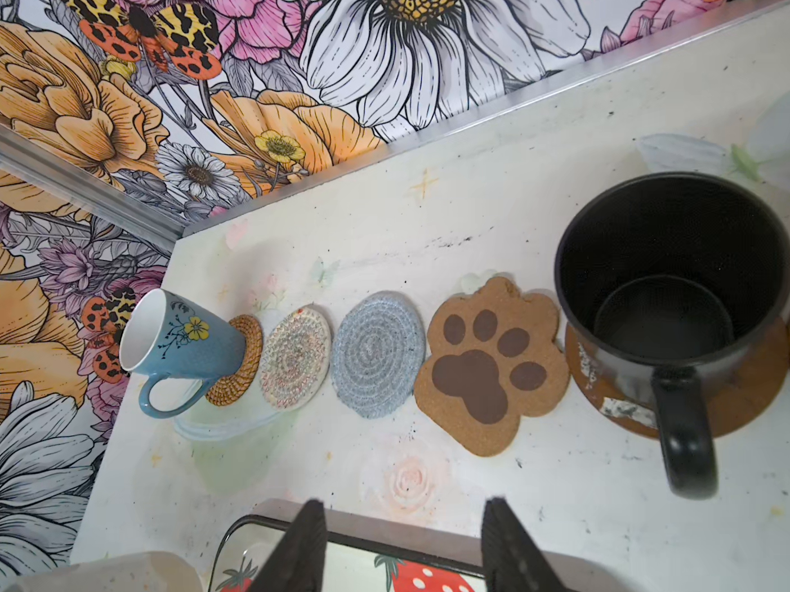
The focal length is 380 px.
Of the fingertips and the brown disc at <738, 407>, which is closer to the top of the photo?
the brown disc at <738, 407>
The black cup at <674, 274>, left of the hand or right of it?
right
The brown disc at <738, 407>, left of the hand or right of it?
right
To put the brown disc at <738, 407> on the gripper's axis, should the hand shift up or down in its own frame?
down
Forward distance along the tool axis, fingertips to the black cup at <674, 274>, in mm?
about 145 mm
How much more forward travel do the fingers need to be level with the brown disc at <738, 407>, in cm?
about 9.2 cm
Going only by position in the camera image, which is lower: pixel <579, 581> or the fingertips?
pixel <579, 581>
